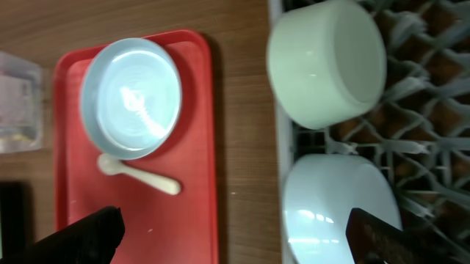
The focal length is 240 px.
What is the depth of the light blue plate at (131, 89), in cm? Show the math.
Physical size ≈ 18.3 cm
Edge pixels: (130, 38), (130, 158)
Size in pixels = 158 - 38 = 120 px
Depth = focal length · physical size / size in pixels = 240 · 18.3 / 120 = 36.6 cm
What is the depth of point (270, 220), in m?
0.313
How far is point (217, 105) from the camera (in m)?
0.339
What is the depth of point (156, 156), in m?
0.364
